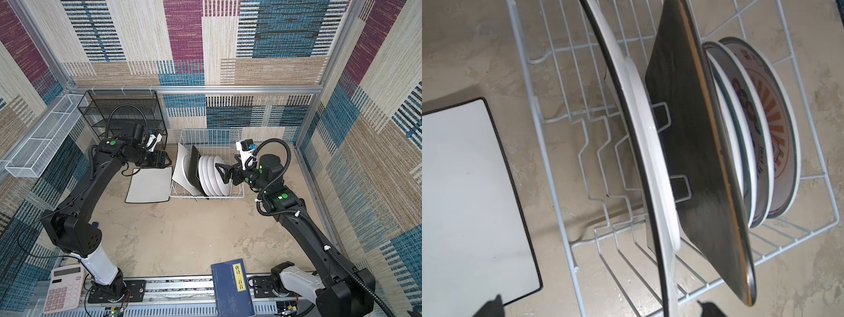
Q1. If I'm looking through this camera, how far away is pixel (709, 177)? [centimeters] Return JSON.
A1. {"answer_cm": 20.4}

Q2. Depth-wise, pixel (728, 125) or pixel (567, 218): which comes first? Return JSON.
A2. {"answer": "pixel (728, 125)"}

Q3. Is the gap between the camera and pixel (426, 80) smaller than 20 cm? Return JSON.
A3. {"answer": false}

Q4. Would pixel (765, 80) be more than 12 cm from the camera in this shot? Return JSON.
A4. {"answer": true}

